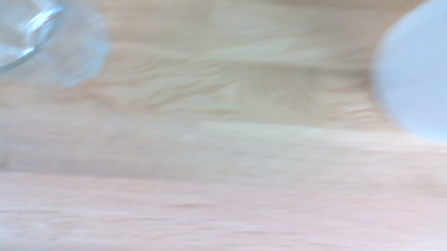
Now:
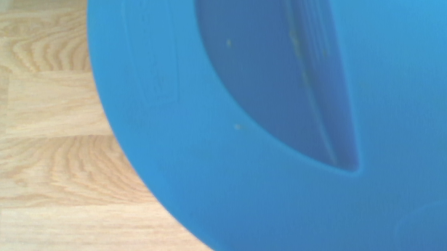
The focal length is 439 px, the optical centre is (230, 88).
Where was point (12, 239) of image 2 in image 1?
[209, 146]
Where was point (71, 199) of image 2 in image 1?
[262, 119]
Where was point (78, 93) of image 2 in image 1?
[273, 25]
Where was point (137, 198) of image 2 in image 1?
[319, 126]
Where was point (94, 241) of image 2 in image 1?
[280, 159]
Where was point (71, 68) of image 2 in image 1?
[269, 0]
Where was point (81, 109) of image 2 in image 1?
[276, 40]
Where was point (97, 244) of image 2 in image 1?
[282, 161]
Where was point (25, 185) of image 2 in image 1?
[223, 101]
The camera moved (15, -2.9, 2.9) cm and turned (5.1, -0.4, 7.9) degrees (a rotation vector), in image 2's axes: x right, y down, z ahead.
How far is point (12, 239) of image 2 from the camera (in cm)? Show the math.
Match in image 1: (209, 146)
Lens distortion: small
With the camera's turn undone = (209, 146) rotated by (-5.1, 0.4, -7.9) degrees = (223, 188)
Disparity in x = 223 - 12 = 211 px
Pixels from centre = 223 - 230 = -7 px
Depth = (focal length × move right - pixels from centre × move ahead) / disparity = (439 × 15 - (-7) × 2.9) / 211 = (6585 - (-20.3)) / 211 = 6605.3 / 211 = 31.3 cm
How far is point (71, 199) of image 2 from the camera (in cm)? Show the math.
Match in image 1: (262, 119)
Lens distortion: small
With the camera's turn undone = (262, 119) rotated by (-5.1, 0.4, -7.9) degrees = (272, 154)
Disparity in x = 272 - 71 = 201 px
Pixels from centre = 272 - 230 = 42 px
Depth = (focal length × move right - pixels from centre × move ahead) / disparity = (439 × 15 - 42 × 2.9) / 201 = (6585 - 121.8) / 201 = 6463.2 / 201 = 32.2 cm
